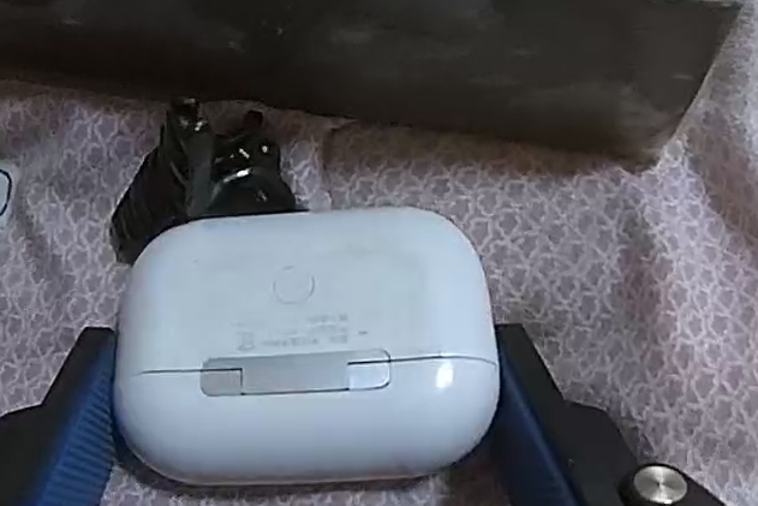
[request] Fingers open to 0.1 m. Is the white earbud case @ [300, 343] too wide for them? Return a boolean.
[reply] False
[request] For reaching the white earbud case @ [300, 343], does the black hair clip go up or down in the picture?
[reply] Down
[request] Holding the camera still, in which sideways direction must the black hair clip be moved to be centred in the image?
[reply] Right
